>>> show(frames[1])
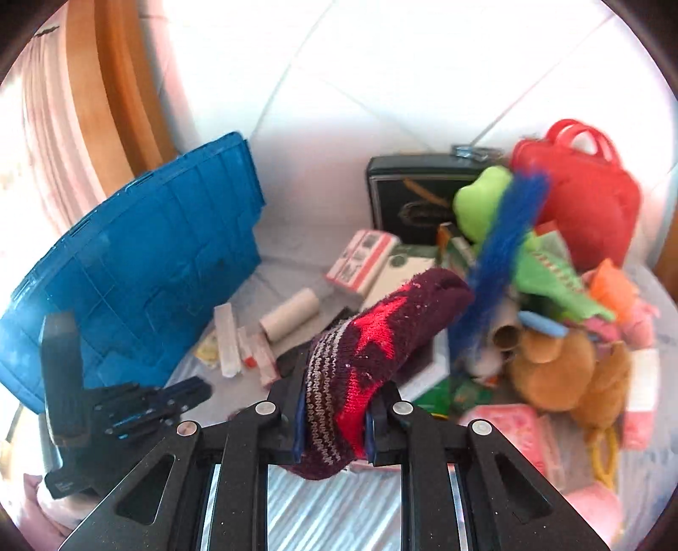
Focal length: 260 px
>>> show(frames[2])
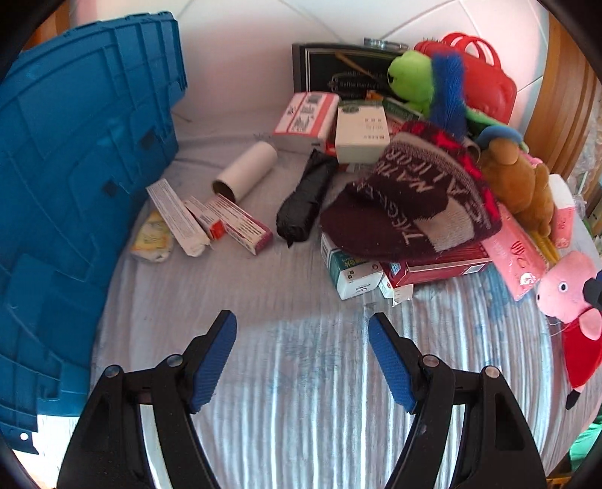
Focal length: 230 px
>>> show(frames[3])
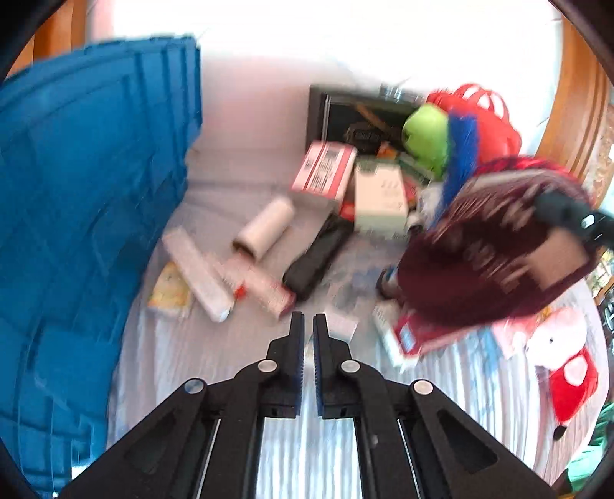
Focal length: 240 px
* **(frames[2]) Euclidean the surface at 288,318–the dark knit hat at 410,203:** 14.8 centimetres.
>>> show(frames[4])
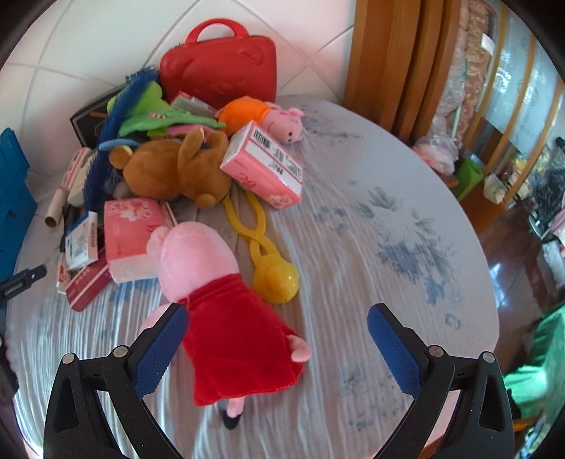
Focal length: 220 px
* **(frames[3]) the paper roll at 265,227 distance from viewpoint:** 31.9 centimetres.
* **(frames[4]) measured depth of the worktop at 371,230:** 32.0 centimetres.
